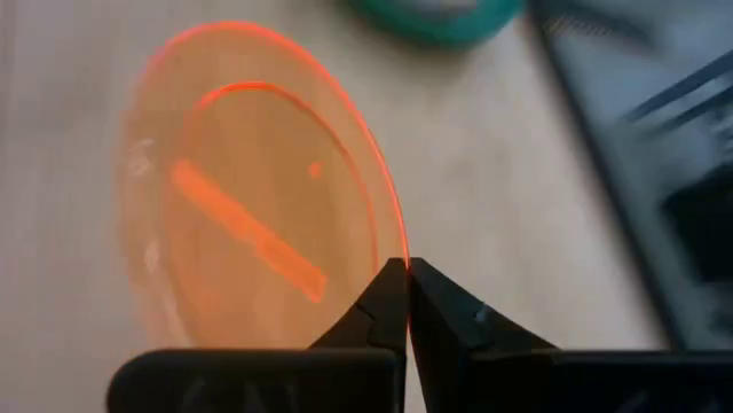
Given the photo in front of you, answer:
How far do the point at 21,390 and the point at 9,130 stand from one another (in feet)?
0.450

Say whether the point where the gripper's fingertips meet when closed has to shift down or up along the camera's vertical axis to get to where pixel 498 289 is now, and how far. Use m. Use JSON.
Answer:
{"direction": "down", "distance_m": 0.045}

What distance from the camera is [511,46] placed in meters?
0.436

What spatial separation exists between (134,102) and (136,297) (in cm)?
12.5

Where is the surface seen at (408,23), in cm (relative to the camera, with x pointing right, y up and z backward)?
(3.4, 15.8, -31.4)

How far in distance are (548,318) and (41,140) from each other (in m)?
0.370

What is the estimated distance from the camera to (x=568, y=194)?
373 millimetres

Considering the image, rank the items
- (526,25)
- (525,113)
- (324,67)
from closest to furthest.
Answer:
1. (324,67)
2. (525,113)
3. (526,25)

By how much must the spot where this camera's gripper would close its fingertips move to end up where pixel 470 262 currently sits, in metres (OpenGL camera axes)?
(0.070, -0.023, -0.185)

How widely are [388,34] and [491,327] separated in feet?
1.141

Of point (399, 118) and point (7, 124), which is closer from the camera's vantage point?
point (7, 124)

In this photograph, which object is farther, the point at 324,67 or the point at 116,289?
the point at 324,67

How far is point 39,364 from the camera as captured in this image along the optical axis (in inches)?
6.83

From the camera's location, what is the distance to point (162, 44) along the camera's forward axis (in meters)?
0.260

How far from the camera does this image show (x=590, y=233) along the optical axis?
0.363m

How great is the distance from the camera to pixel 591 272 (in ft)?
1.126

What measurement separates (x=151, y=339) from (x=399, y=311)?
17.8cm

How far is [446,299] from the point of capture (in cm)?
7.7

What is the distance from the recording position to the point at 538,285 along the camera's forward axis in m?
0.313

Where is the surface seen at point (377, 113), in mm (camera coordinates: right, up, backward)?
(8, 81, -314)

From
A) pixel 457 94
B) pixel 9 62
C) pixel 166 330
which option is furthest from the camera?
pixel 457 94

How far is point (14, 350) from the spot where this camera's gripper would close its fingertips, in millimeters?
193

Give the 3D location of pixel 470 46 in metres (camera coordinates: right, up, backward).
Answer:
(0.112, 0.178, -0.403)

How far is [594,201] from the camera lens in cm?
38.5

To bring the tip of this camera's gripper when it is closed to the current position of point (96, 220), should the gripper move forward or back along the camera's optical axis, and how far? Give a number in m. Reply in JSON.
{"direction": "forward", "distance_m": 0.094}

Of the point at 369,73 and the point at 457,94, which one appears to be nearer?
the point at 369,73

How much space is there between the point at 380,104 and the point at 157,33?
175 millimetres
